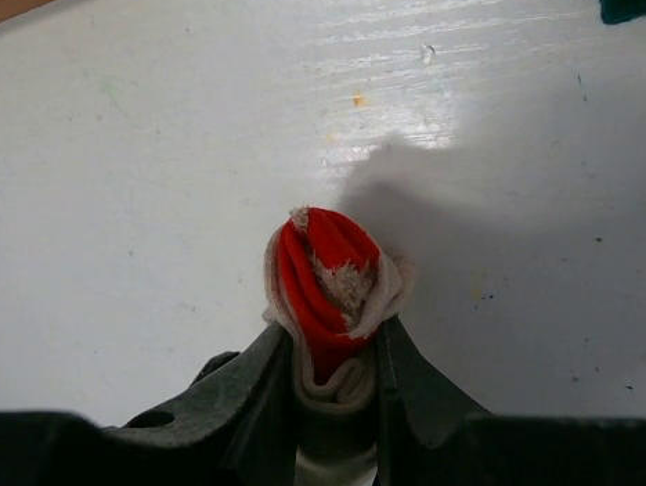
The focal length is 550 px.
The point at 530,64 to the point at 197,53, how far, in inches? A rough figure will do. 4 inches
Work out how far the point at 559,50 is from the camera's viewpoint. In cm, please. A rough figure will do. 10 centimetres
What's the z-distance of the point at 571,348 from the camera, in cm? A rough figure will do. 13 centimetres
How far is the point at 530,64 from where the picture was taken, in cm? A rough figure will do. 11 centimetres
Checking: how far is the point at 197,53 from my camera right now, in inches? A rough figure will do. 6 inches
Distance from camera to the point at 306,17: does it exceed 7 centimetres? yep
